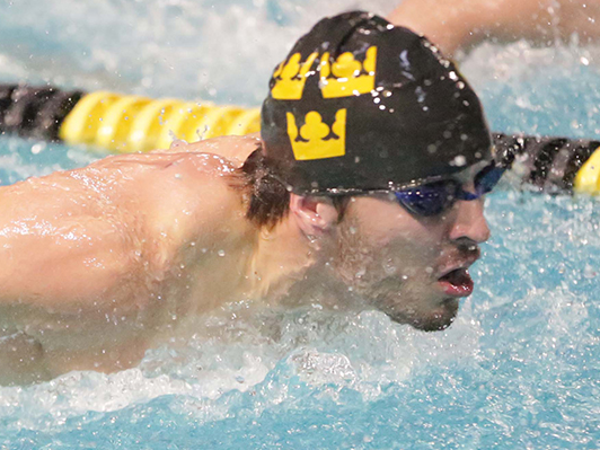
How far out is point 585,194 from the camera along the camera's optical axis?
25.5ft

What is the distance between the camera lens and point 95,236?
5.50 metres

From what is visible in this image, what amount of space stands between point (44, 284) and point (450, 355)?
1352 mm

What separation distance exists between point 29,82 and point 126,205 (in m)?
3.60

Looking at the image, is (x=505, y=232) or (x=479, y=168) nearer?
(x=479, y=168)

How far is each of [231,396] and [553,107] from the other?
2.30m

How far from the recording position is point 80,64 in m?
9.36

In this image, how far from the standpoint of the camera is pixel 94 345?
597 centimetres

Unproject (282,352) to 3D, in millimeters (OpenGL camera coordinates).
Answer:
(-31, -224, -6479)

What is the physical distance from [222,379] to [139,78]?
2814 millimetres

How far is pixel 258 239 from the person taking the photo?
5.91 metres

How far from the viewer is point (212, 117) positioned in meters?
8.40

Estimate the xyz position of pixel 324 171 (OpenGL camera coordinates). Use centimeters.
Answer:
(4, 8, -555)

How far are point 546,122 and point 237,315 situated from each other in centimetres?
242

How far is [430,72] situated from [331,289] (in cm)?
62

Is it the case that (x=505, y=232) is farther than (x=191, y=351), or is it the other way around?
(x=505, y=232)

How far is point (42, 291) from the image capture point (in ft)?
18.1

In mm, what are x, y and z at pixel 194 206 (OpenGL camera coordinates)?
(-164, 28, -5725)

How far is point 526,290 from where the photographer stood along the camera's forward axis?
7117mm

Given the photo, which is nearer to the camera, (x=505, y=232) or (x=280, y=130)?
(x=280, y=130)

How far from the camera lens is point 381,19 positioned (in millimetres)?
5576
